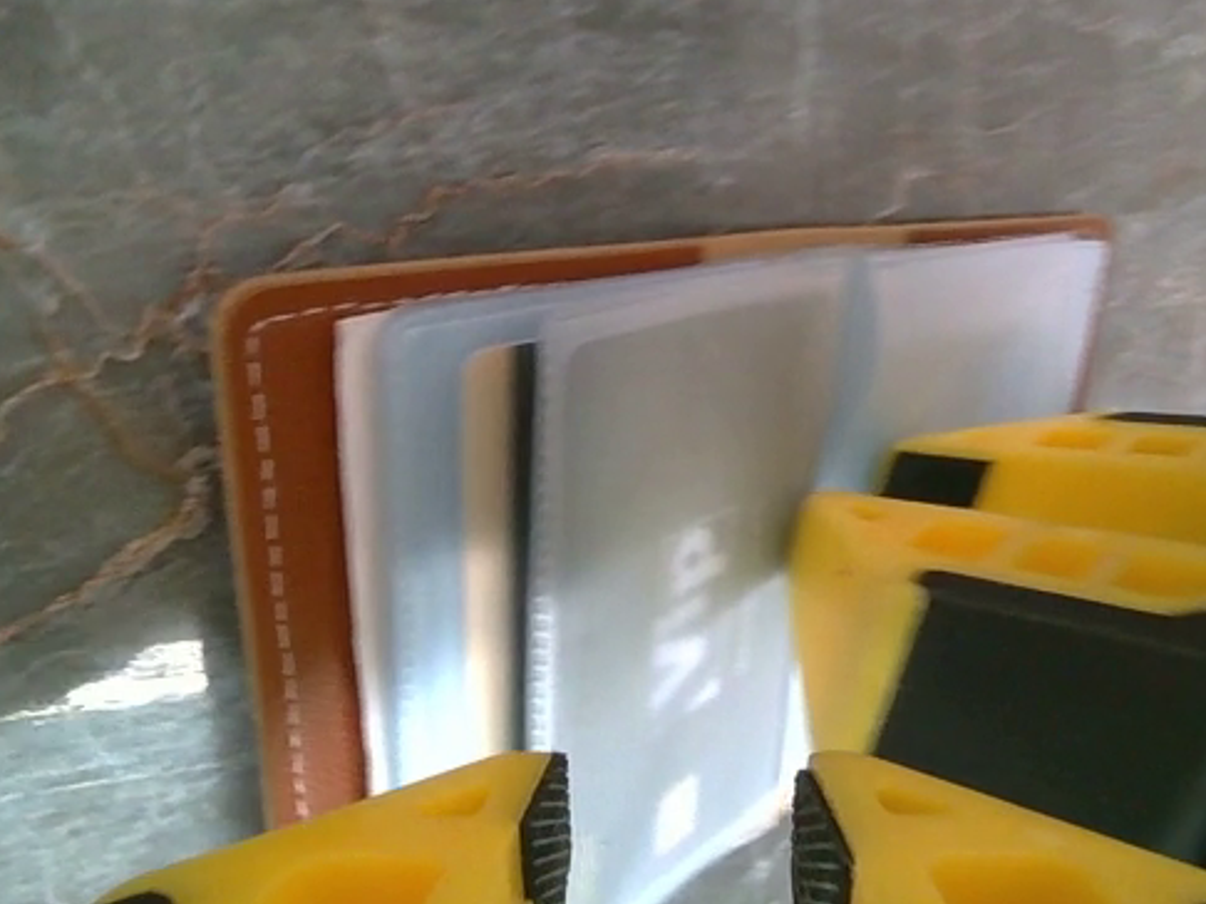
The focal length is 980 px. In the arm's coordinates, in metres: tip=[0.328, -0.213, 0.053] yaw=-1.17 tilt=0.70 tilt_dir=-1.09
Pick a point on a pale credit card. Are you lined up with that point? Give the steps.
Pale credit card: pixel (681, 607)
Where the gripper would land, going straight down: (519, 656)
Error right in the picture ≈ 0.024 m
Error up in the picture ≈ -0.004 m
Picture right, in the arm's axes = (cos(yaw), sin(yaw)) = (cos(-1.17), sin(-1.17)) = (0.390, -0.921)
Picture up, in the arm's axes = (-sin(yaw), cos(yaw)) = (0.921, 0.390)
Move = error right · picture right + error up · picture up = 0.024 · (0.390, -0.921) + (-0.004) · (0.921, 0.390) = (0.006, -0.024) m
New position = tip + move = (0.328, -0.213) + (0.006, -0.024) = (0.334, -0.237) m
Distance to move = √(0.006² + (-0.024)²) = 0.025 m
Lined up (within 0.02 m)? 0.025 ≥ 0.02, so no
